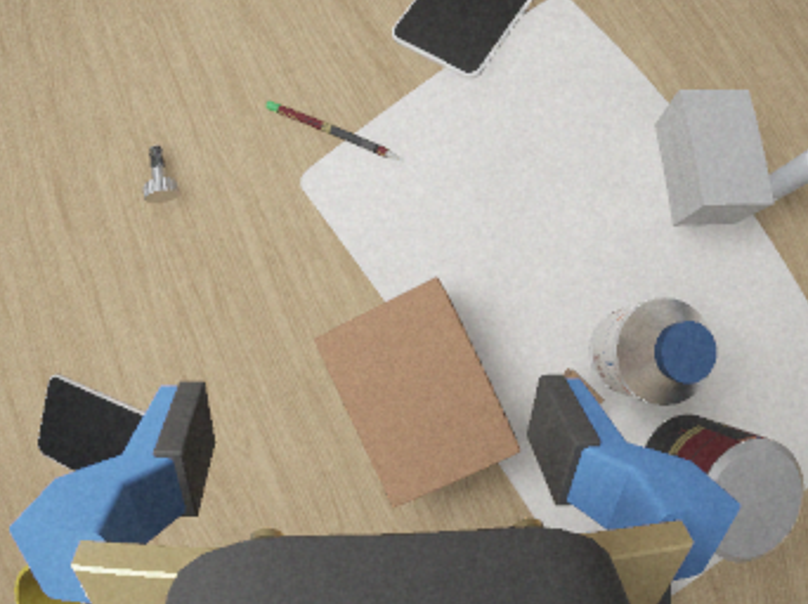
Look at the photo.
Query: Which way must you shift to be aligned with the bottle: left or right?
Result: right
Query: Approach-axis distance from fingertips to the cylinder seen at (x=799, y=171), please. Use centimetres.
Result: 18.5
Query: In the wrist camera's image, what's the vertical gap between the block seen at (x=712, y=156) and the gripper's pointing direction, in centimetres? Positive means down.
Result: -2.8
Query: Find the gripper displacement, left-right and up-down in the camera view, that aligns it with the cylinder seen at (x=799, y=171). Use centimetres. Positive means right and down.
Result: 28.3, -3.3
Query: how far is the box seen at (x=416, y=392) away from the gripper tips
Use centimetres.
Result: 20.9
